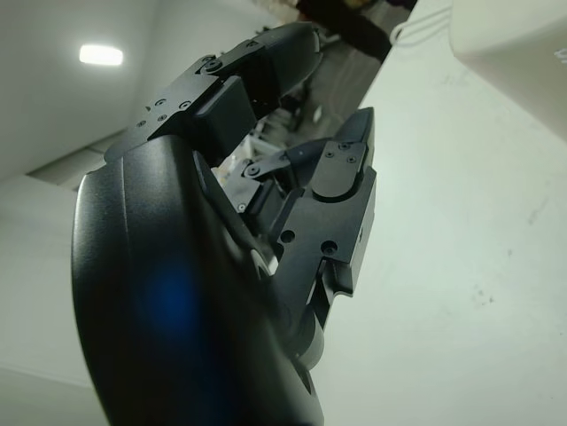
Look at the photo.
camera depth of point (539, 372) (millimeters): 166
